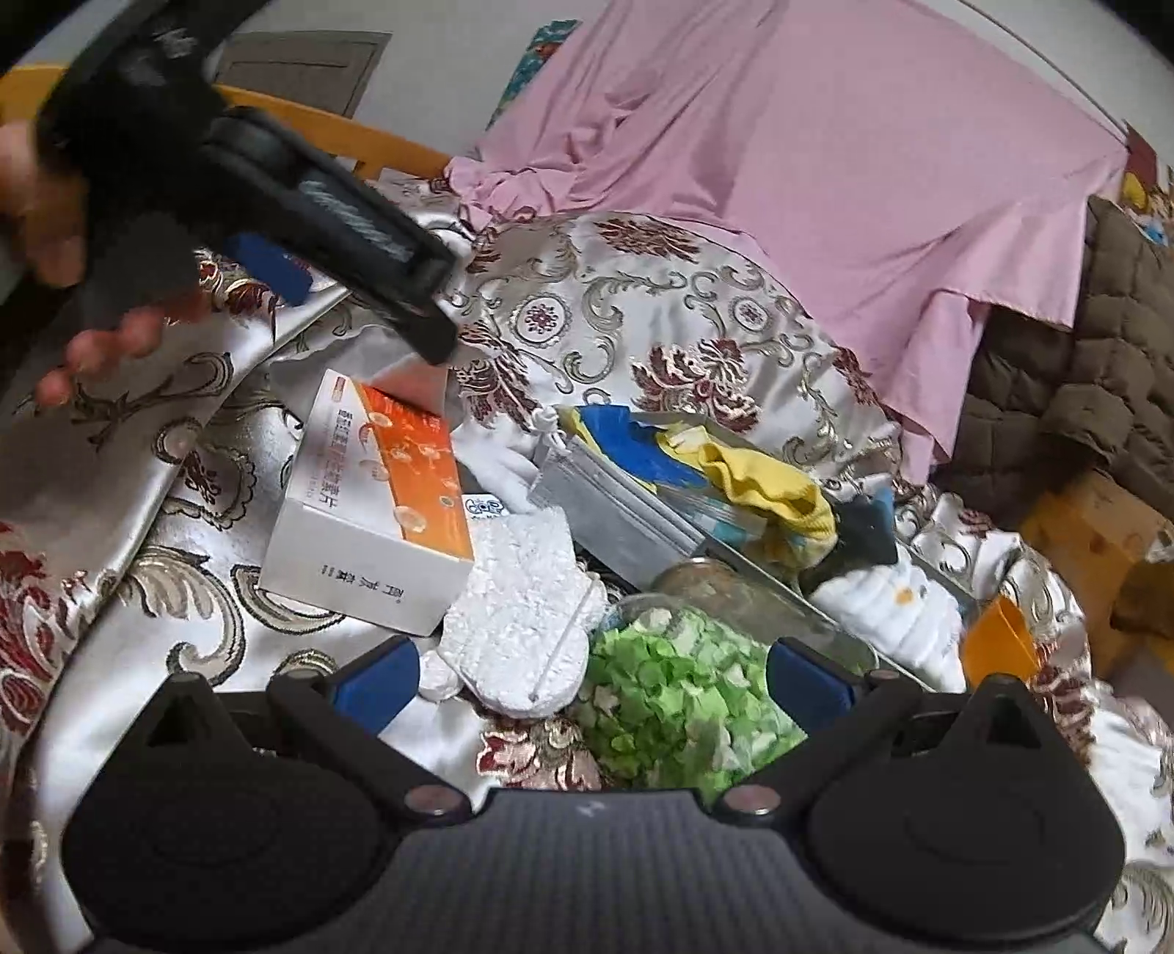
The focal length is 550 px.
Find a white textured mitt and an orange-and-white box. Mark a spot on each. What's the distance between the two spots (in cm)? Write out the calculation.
White textured mitt: at (522, 624), depth: about 19.6 cm
Orange-and-white box: at (382, 500), depth: about 19.6 cm
Offset in the image plane: about 7.1 cm
Depth offset = 19.6 - 19.6 = 0.0 cm
Straight-line distance = sqrt(offset in the image plane^2 + depth offset^2) = sqrt(7.1^2 + 0.0^2) = 7.1 cm
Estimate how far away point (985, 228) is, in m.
0.672
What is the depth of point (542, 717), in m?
0.199
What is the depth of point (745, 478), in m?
0.309
